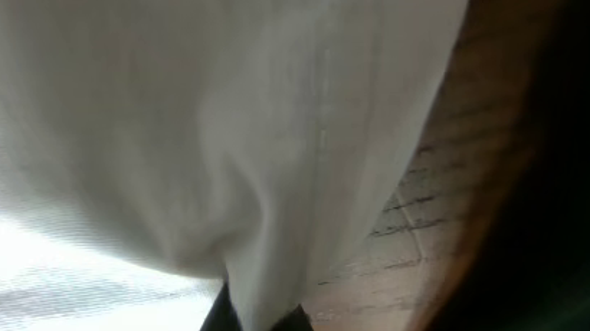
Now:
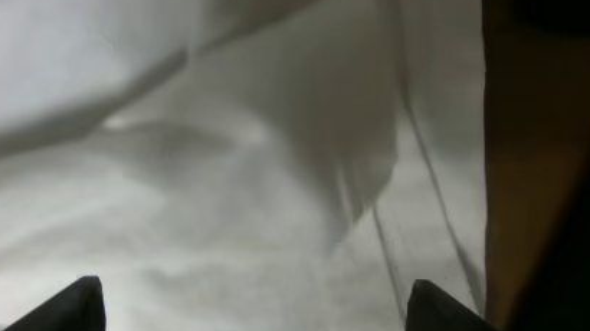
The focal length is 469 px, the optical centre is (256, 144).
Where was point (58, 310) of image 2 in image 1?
on the gripper
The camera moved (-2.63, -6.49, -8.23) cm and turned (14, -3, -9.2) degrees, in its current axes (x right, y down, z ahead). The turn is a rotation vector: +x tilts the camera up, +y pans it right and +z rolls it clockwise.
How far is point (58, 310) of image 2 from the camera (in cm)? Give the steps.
Same point in image 1: it moves with the camera, so can't triangulate
Estimated depth ~ 7.6 cm
